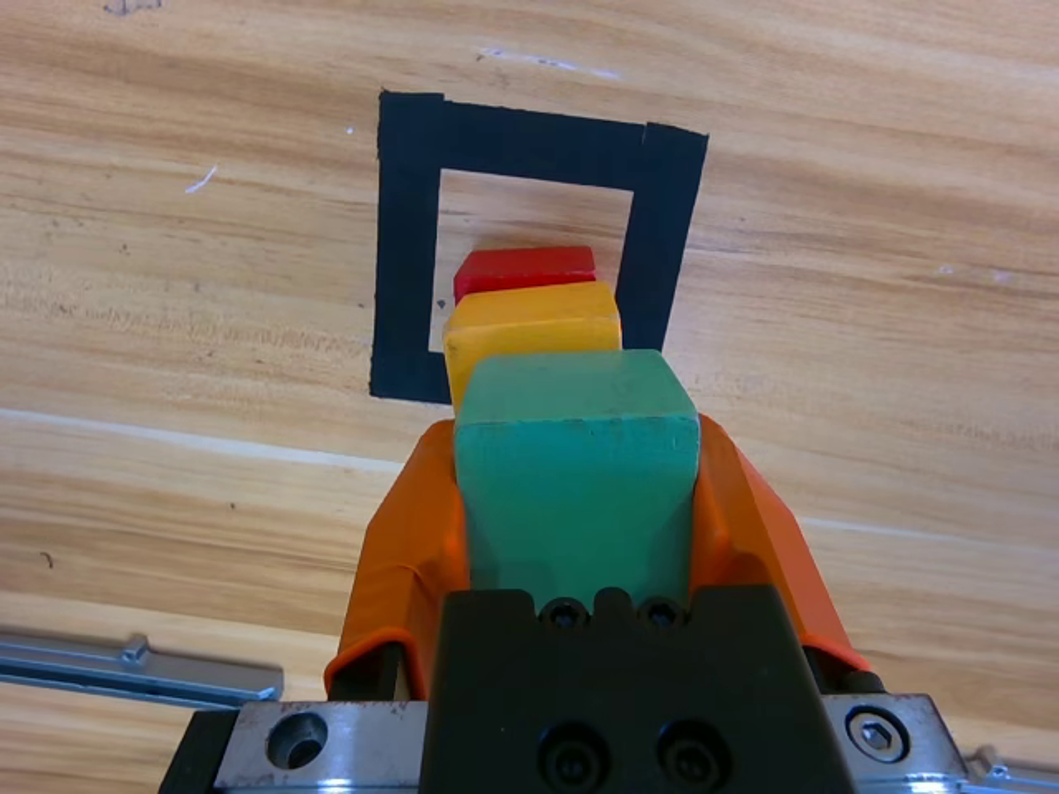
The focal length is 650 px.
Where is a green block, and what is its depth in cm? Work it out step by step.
Location: (575, 442)
Opposite edges: (459, 479), (694, 479)
Size in the image = 694 - 459 = 235 px
True size ≈ 4.1 cm
Distance = focal length · true size / size in the image = 650 · 4.1 / 235 = 11.3 cm
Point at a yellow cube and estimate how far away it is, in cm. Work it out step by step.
Location: (565, 318)
Opposite edges: (446, 359), (611, 296)
Size in the image = √((611 - 446)² + (359 - 296)²) = 177 px
True size ≈ 4.2 cm
Distance = focal length · true size / size in the image = 650 · 4.2 / 177 = 15.4 cm
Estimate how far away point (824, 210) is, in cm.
20.8
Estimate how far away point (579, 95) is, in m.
0.198
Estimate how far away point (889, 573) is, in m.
0.260
